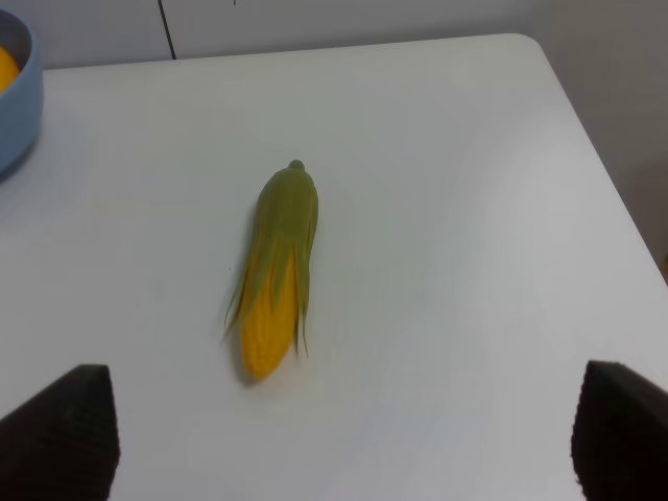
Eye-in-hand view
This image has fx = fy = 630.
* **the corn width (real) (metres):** 0.048
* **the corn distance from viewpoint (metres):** 0.444
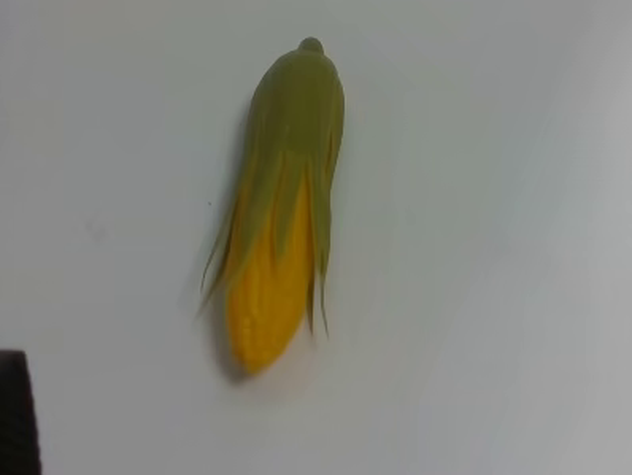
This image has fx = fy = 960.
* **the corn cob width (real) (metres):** 0.049
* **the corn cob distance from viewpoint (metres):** 0.445
